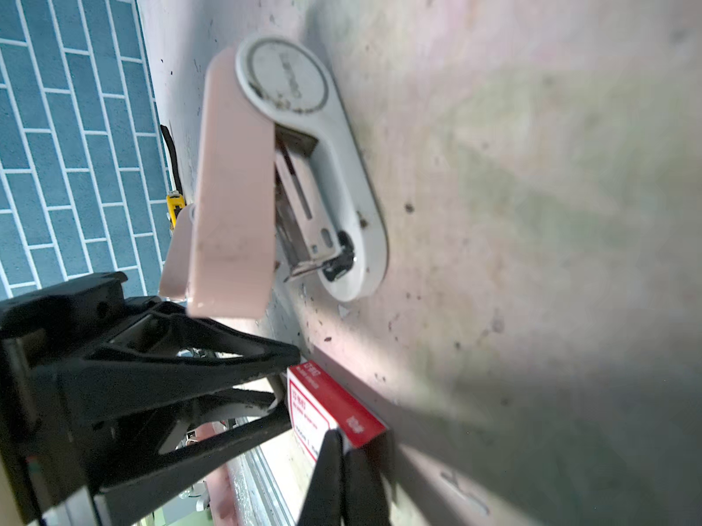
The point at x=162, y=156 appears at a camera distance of 62.5 cm.
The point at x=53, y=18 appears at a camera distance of 50.4 cm.
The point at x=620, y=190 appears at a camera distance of 3.9 cm.
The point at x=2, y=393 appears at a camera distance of 8.4 cm.
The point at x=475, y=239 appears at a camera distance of 5.6 cm.
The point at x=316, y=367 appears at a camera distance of 11.7 cm.
